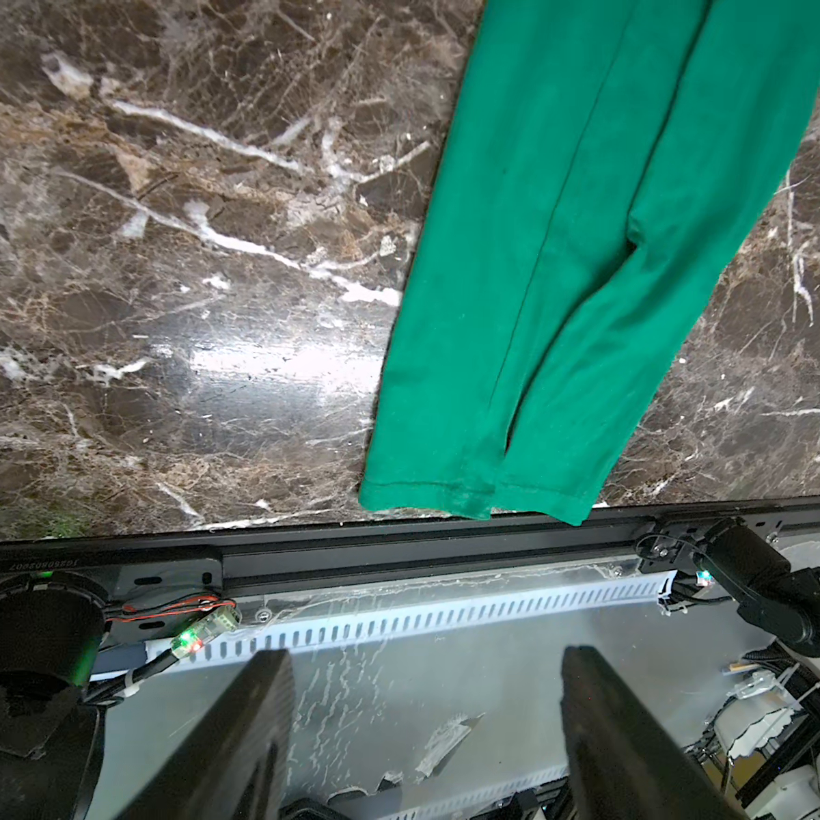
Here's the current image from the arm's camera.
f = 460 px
Seen from the hand camera, aiming at the green cloth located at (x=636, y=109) calls for a shift up.
Looking through the camera, the green cloth is about 26.9 cm away.
